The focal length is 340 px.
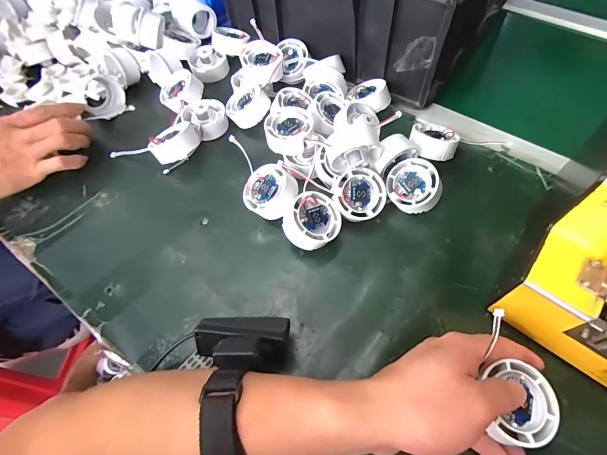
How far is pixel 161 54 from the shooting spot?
46.8 cm

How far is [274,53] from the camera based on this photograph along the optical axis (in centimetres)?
43.7

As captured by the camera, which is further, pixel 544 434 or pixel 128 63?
pixel 128 63

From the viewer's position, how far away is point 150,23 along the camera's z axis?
48.4 centimetres

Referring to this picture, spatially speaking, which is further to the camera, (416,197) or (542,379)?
(416,197)

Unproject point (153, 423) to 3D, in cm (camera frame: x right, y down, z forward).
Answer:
(-9.4, 12.3, 23.1)

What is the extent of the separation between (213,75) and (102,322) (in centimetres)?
35.2

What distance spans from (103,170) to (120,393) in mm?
284

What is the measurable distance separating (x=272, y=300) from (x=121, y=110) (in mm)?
359

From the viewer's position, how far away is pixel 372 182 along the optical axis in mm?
350

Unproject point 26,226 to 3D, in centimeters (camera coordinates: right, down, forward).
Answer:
(-30.1, -0.3, 39.4)

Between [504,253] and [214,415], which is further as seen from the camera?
[504,253]

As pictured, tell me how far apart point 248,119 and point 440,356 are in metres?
0.34

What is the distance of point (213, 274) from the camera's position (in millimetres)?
350

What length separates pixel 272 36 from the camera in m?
0.51

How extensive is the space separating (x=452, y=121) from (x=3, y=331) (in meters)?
0.95

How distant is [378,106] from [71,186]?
38.0 cm

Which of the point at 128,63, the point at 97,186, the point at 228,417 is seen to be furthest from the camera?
the point at 128,63

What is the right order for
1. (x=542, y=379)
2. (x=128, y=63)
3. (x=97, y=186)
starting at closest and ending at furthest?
1. (x=542, y=379)
2. (x=97, y=186)
3. (x=128, y=63)

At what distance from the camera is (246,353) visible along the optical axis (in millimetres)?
253

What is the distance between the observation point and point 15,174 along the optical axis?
1.322 feet

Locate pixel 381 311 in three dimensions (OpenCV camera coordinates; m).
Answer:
(0.071, 0.074, 0.307)

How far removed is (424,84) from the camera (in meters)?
0.40
